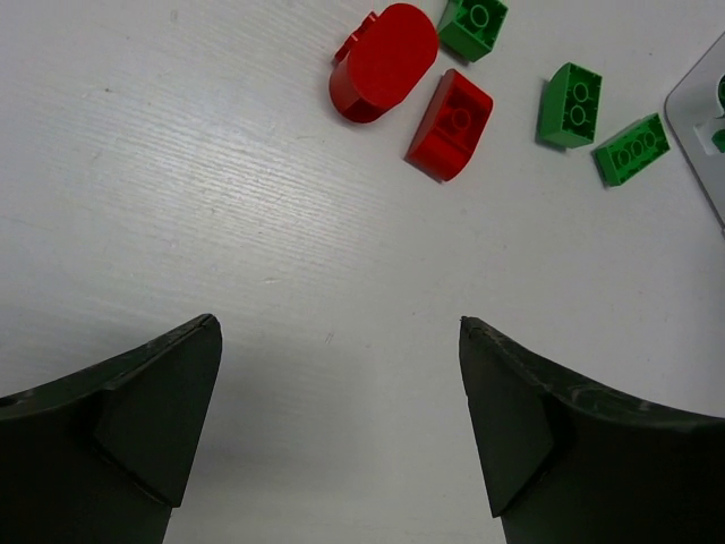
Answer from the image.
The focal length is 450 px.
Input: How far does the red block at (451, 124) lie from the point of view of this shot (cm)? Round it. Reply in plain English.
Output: The range from the camera to the red block at (451, 124) is 26 cm.
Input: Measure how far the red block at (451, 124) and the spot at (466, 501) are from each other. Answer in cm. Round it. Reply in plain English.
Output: distance from the red block at (451, 124) to the spot at (466, 501) is roughly 25 cm
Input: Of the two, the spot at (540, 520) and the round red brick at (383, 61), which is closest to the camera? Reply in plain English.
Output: When the spot at (540, 520) and the round red brick at (383, 61) are compared by distance to the camera, the closer is the spot at (540, 520).
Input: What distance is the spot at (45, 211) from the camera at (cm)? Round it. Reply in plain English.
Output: Measured from the camera, the spot at (45, 211) is 21 cm away.
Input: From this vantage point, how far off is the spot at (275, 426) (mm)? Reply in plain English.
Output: The camera is separated from the spot at (275, 426) by 253 mm.
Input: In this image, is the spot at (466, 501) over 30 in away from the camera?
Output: no
